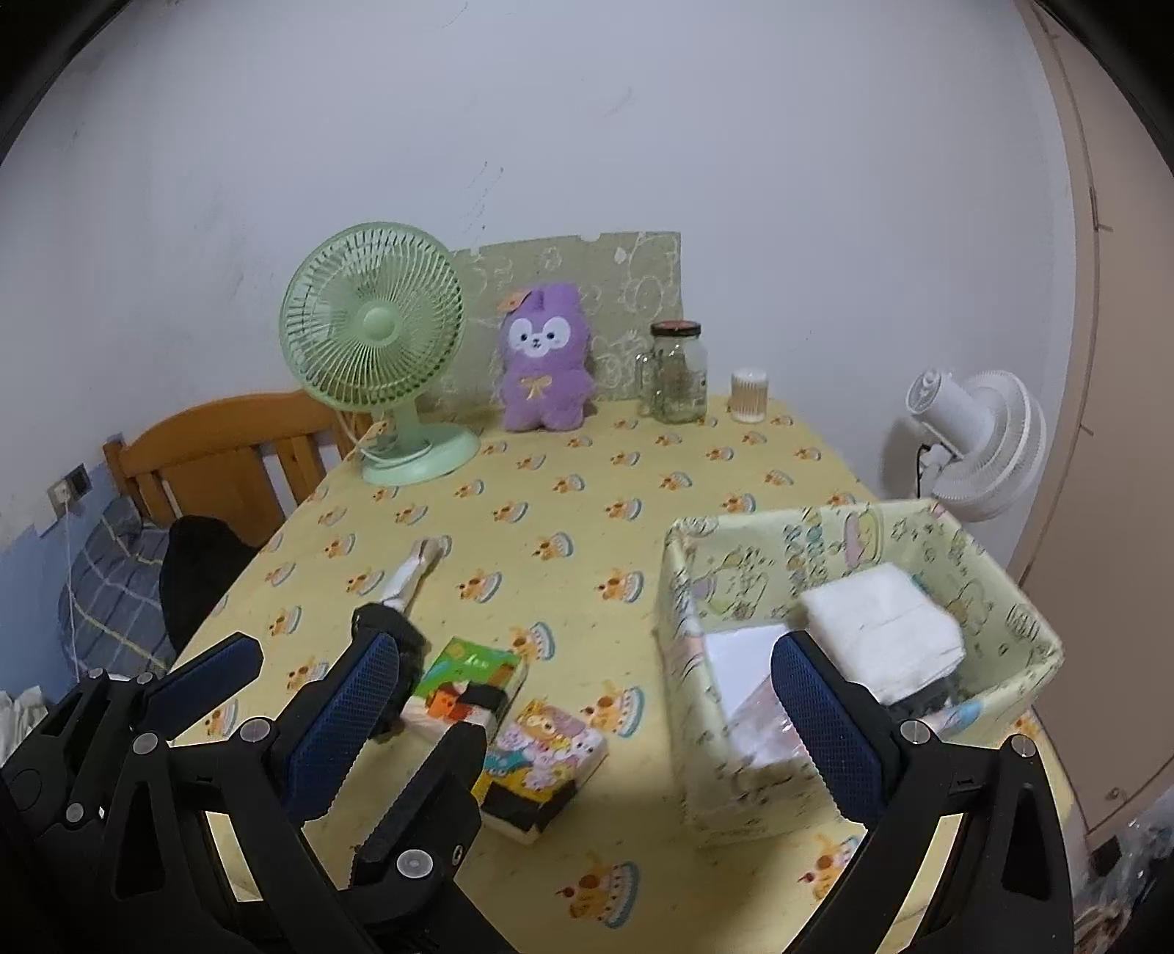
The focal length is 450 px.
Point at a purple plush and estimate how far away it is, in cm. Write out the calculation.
Position in the image: (544, 360)
Opposite edges: (500, 358), (588, 356)
Size in pixels = √((588 - 500)² + (358 - 356)²) = 88 px
Actual size ≈ 12.8 cm
Distance = focal length · actual size / size in pixels = 450 · 12.8 / 88 = 65.5 cm
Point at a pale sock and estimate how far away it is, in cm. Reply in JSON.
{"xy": [415, 569], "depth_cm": 36.0}
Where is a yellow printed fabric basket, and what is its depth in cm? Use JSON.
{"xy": [679, 580], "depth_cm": 20.6}
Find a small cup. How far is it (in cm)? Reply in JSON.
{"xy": [750, 397], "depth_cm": 60.4}
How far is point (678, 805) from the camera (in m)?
0.196
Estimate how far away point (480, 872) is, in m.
0.167
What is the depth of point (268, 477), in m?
0.804
